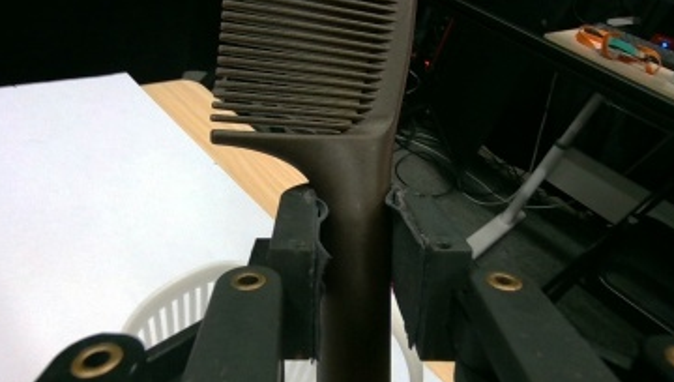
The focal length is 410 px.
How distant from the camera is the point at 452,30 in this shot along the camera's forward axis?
67.24 inches

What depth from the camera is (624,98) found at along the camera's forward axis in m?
0.754

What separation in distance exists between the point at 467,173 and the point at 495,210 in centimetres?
22.3

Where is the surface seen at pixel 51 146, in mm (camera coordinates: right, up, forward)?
(-265, 41, 364)

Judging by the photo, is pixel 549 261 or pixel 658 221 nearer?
pixel 658 221

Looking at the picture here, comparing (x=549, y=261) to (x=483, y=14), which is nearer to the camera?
(x=483, y=14)

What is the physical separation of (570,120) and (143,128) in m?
1.516

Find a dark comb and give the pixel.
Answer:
(317, 62)

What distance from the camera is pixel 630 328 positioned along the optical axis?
134.3 centimetres

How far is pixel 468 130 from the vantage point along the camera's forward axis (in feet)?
5.127

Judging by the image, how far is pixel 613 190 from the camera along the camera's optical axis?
130.1 centimetres

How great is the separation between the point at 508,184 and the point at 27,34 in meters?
1.697

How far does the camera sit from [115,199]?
1.116 feet

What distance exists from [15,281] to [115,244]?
6.6cm

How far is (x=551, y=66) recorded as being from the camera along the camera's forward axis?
81.8cm

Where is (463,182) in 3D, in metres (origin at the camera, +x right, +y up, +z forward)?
(0.526, 0.035, 1.730)

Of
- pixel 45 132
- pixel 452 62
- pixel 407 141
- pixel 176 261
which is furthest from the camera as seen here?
pixel 407 141

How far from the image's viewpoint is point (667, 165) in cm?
130.8
